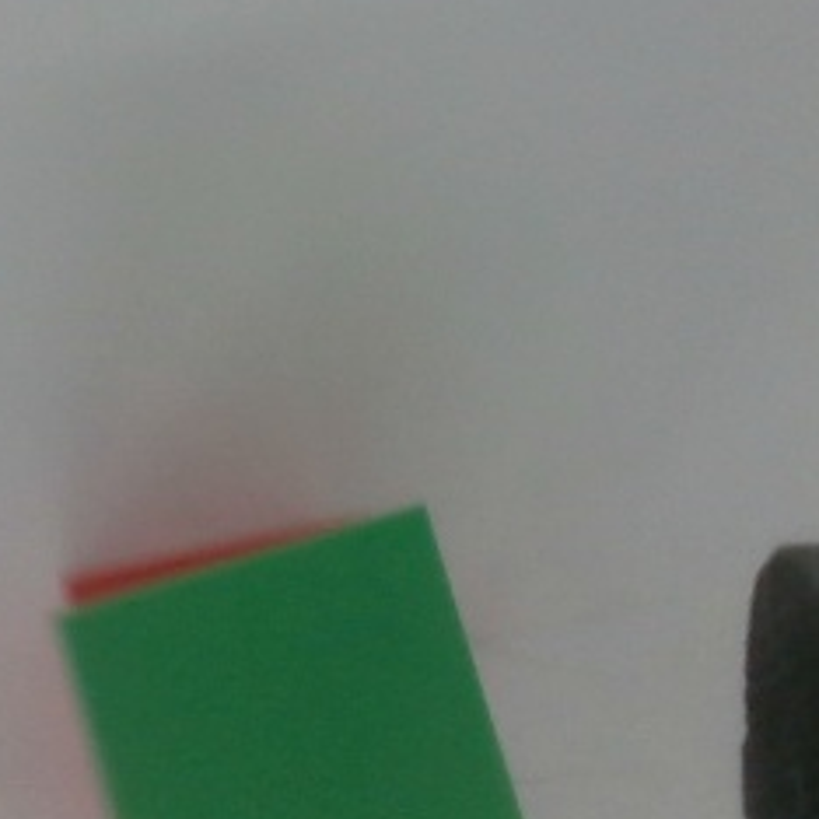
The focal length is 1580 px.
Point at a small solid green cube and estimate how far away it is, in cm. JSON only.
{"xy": [306, 771], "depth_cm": 18.4}
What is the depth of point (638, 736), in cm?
29.9
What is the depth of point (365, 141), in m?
0.319
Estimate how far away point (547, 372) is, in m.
0.311
